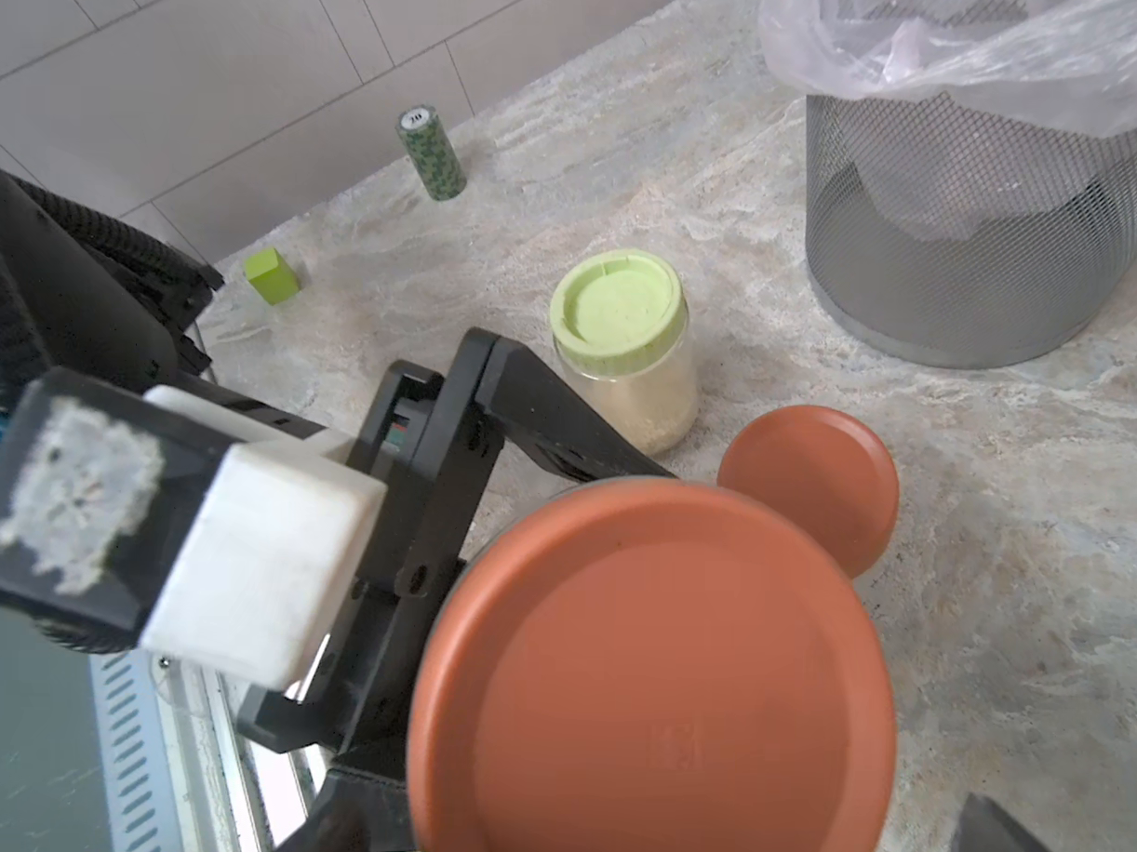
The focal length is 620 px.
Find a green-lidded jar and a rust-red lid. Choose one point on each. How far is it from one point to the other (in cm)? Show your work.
Green-lidded jar: pixel (616, 300), depth ≈ 38.3 cm
Rust-red lid: pixel (653, 742), depth ≈ 10.4 cm
Gap in the image plane ≈ 13.9 cm
Depth gap = 38.3 - 10.4 = 27.9 cm
Distance = √(gap in the image plane² + depth gap²) = √(13.9² + 27.9²) = 31.2 cm
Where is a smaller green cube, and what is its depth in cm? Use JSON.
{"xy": [269, 273], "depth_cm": 57.6}
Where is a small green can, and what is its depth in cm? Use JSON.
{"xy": [418, 126], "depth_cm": 57.3}
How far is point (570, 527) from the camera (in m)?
0.10
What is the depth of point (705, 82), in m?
0.66
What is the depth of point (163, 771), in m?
0.38
